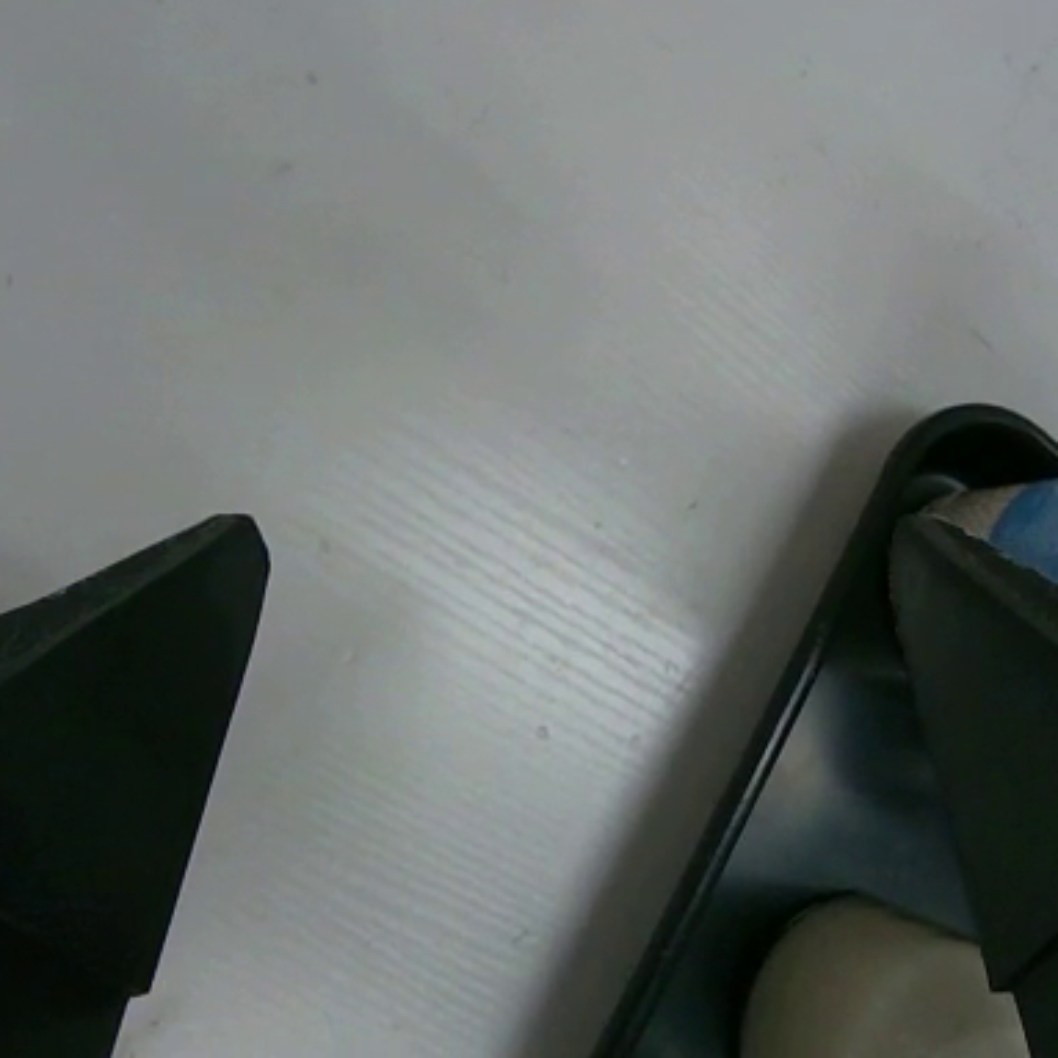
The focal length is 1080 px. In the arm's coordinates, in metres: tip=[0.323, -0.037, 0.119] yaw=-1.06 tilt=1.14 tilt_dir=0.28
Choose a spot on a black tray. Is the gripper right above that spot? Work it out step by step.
Black tray: pixel (832, 808)
Going straight down, the gripper lands at: (373, 582)
Gap right in the picture ≈ 0.124 m
Gap up in the picture ≈ -0.057 m
Picture right, in the arm's axes = (cos(yaw), sin(yaw)) = (cos(-1.06), sin(-1.06)) = (0.489, -0.872)
Picture up, in the arm's axes = (-sin(yaw), cos(yaw)) = (0.872, 0.489)
Move = gap right × picture right + gap up × picture up = 0.124 × (0.489, -0.872) + (-0.057) × (0.872, 0.489) = (0.011, -0.136) m
New position = tip + move = (0.323, -0.037) + (0.011, -0.136) = (0.334, -0.173) m
Length of the move = √(0.011² + (-0.136)²) = 0.136 m
Lined up (within 0.02 m)? 0.136 ≥ 0.02, so no
